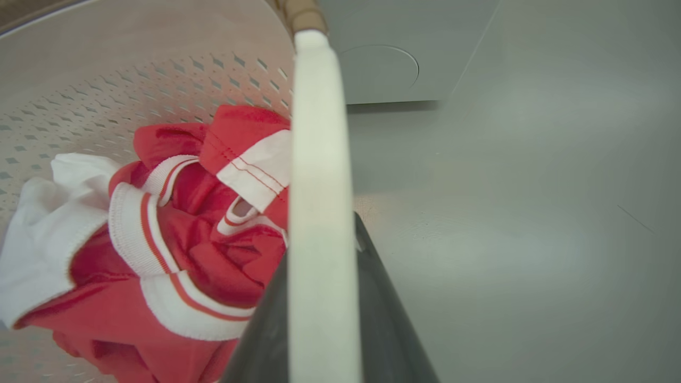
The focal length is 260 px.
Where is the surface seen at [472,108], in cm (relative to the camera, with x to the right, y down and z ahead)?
(13.4, -10.5, 26.4)

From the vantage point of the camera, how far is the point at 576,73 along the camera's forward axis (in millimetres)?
247

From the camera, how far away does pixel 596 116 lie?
9.33 inches

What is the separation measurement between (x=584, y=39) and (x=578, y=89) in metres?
0.058

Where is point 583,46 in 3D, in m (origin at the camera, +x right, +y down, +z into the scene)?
(0.247, -0.168, 0.250)

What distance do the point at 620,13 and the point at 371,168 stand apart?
303mm

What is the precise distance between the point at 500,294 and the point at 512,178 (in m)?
0.108

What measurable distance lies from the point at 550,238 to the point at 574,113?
4.90 inches

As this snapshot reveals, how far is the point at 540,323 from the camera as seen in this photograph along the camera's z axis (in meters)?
0.223

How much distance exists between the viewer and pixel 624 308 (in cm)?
21.9

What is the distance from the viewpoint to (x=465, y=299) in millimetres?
234

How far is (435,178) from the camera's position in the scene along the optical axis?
261 mm

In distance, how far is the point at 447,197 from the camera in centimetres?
25.4

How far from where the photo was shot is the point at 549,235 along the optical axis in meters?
0.229

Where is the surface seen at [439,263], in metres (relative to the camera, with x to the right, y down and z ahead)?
(0.093, 0.048, 0.246)

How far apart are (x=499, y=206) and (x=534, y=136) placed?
0.077m

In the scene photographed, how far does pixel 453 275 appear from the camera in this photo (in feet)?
0.789

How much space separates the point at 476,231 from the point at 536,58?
191 mm
